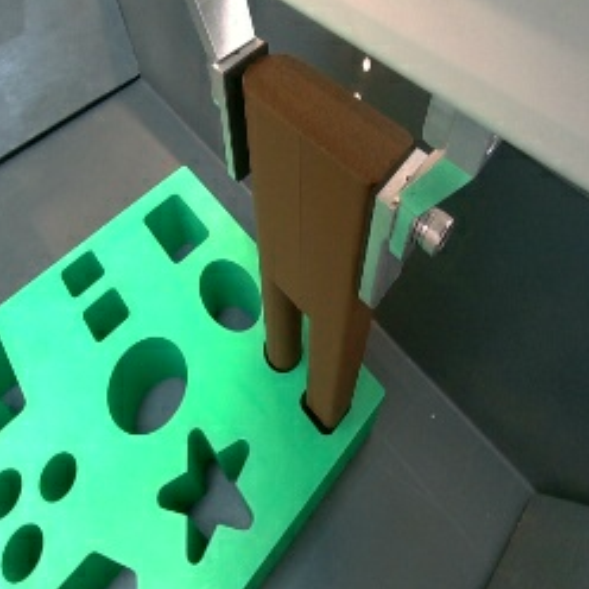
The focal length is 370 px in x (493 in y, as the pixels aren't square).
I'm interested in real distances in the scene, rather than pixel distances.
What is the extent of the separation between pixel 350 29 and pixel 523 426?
0.250 metres

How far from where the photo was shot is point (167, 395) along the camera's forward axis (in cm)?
28.5

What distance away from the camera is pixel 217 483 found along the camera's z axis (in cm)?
26.0

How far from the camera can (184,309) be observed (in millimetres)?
268

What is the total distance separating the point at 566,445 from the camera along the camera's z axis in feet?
0.774

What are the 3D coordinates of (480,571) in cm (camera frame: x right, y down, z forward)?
(12.1, 13.5, 24.2)

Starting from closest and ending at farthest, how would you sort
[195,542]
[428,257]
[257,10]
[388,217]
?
1. [388,217]
2. [195,542]
3. [428,257]
4. [257,10]

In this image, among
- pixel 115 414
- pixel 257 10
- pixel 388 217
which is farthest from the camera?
pixel 257 10

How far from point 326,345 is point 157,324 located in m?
0.146

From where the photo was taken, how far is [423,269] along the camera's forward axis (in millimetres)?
271

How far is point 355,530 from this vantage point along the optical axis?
0.252 m

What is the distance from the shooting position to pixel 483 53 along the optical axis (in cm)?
6.6

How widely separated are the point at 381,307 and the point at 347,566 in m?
0.148

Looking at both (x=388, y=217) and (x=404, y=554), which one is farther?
(x=404, y=554)

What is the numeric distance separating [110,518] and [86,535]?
0.013 meters

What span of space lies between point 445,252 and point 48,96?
460mm

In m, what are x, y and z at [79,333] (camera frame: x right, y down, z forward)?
(-0.153, 0.021, 0.260)

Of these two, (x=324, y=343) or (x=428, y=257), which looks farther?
(x=428, y=257)

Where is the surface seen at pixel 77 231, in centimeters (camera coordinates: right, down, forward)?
(-21.8, -4.7, 36.5)

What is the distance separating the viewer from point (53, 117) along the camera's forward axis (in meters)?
0.433

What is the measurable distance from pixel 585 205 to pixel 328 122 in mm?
150

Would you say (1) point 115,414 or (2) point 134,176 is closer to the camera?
(1) point 115,414

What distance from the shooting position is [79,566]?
0.655 feet
